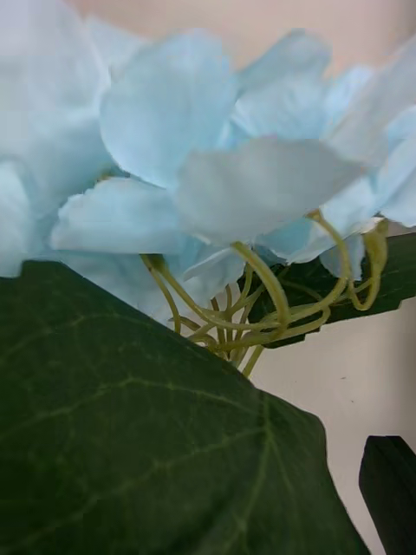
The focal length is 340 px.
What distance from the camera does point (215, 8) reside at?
0.124 meters

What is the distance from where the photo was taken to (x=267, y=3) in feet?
0.410

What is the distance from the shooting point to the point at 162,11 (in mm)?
122

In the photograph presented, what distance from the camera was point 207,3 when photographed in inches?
4.85
